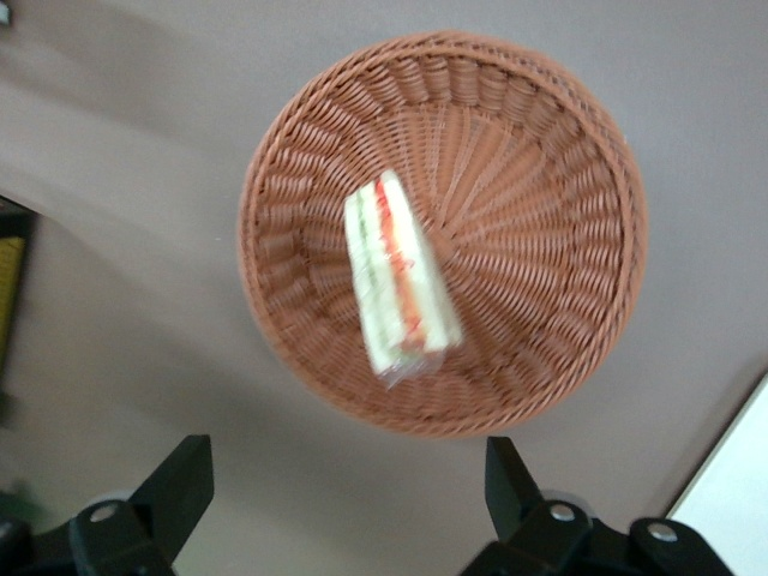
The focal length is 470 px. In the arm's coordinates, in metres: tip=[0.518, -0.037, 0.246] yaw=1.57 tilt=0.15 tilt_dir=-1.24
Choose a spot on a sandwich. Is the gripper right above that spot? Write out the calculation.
Sandwich: at (397, 283)
Going straight down, the gripper lands at: (395, 337)
Gap right in the image ≈ -0.001 m
Gap up in the image ≈ 0.028 m
Image right, in the arm's axes = (cos(yaw), sin(yaw)) = (cos(1.57), sin(1.57)) = (0.001, 1.000)
Image up, in the arm's axes = (-sin(yaw), cos(yaw)) = (-1.000, 0.001)
Move = gap right × image right + gap up × image up = -0.001 × (0.001, 1.000) + 0.028 × (-1.000, 0.001) = (-0.028, -0.001) m
Target = tip + move = (0.518, -0.037) + (-0.028, -0.001) = (0.490, -0.038) m
Distance to move = √((-0.028)² + (-0.001)²) = 0.028 m
Lined up (within 0.02 m)? 0.028 ≥ 0.02, so no
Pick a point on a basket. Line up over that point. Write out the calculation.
Basket: at (564, 156)
Going straight down, the gripper lands at: (395, 337)
Gap right in the image ≈ 0.112 m
Gap up in the image ≈ 0.110 m
Image right, in the arm's axes = (cos(yaw), sin(yaw)) = (cos(1.57), sin(1.57)) = (0.001, 1.000)
Image up, in the arm's axes = (-sin(yaw), cos(yaw)) = (-1.000, 0.001)
Move = gap right × image right + gap up × image up = 0.112 × (0.001, 1.000) + 0.110 × (-1.000, 0.001) = (-0.110, 0.112) m
Target = tip + move = (0.518, -0.037) + (-0.110, 0.112) = (0.408, 0.075) m
Distance to move = √((-0.110)² + 0.112²) = 0.157 m
Lined up before the move (within 0.02 m)? 0.157 ≥ 0.02, so no
